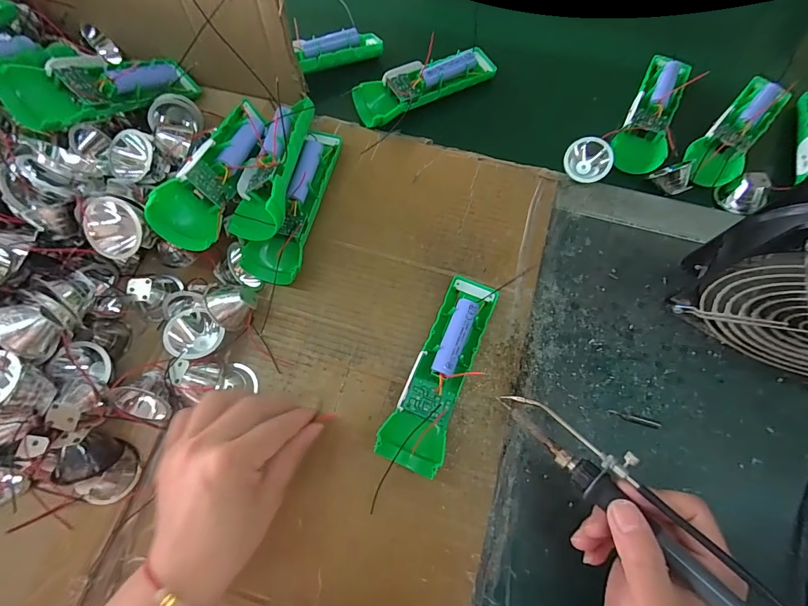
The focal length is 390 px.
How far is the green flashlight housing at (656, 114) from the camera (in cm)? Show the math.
Edge pixels: (668, 57), (631, 174)
True span ≈ 12.7 cm
Span in the image = √((668 - 631)² + (174 - 57)²) = 123 px
Depth = focal length × true span / span in the image = 390 × 12.7 / 123 = 40.3 cm
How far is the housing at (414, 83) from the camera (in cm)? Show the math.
Edge pixels: (356, 111), (486, 54)
True span ≈ 15.5 cm
Span in the image = √((486 - 356)² + (111 - 54)²) = 142 px
Depth = focal length × true span / span in the image = 390 × 15.5 / 142 = 42.6 cm
